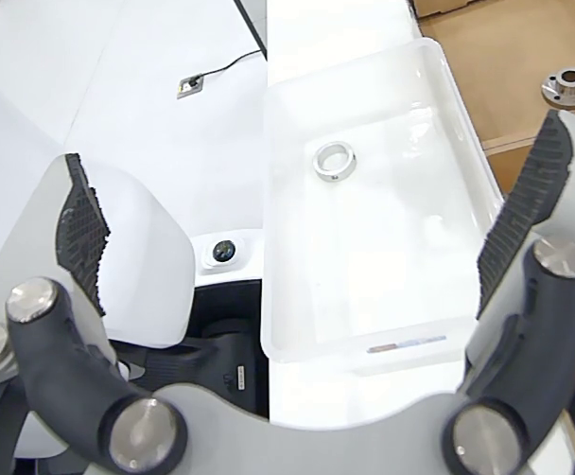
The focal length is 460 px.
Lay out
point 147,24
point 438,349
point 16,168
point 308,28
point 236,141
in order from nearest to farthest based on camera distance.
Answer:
1. point 438,349
2. point 16,168
3. point 308,28
4. point 236,141
5. point 147,24

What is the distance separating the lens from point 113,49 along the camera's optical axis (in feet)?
8.157

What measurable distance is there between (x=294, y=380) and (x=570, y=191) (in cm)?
38.9

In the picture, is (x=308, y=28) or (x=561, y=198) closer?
(x=561, y=198)

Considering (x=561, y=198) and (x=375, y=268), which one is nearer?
(x=561, y=198)

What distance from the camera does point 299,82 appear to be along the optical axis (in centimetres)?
49.2

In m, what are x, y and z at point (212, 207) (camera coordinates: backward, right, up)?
(-1.594, -0.270, 0.103)

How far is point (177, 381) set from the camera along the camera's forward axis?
0.523 meters

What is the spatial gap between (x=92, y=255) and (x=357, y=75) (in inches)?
17.13

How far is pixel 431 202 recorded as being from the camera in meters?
0.456

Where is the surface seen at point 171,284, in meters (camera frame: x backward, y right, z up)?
(-0.530, -0.129, -0.049)

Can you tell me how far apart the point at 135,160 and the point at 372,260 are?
1.646 m

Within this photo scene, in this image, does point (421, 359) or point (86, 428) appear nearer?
point (86, 428)

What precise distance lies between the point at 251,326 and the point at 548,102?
0.417m

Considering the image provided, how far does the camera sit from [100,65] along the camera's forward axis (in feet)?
8.075

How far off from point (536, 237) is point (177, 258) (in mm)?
498

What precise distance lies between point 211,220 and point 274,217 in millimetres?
1153

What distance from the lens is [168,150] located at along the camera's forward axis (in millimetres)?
1847

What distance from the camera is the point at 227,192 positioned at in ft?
5.255

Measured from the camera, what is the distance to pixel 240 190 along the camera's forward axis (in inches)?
62.19

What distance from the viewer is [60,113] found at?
2341 millimetres

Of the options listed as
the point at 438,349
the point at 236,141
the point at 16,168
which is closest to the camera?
the point at 438,349

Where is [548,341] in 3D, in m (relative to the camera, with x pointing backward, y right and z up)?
(-0.067, 0.037, -0.015)
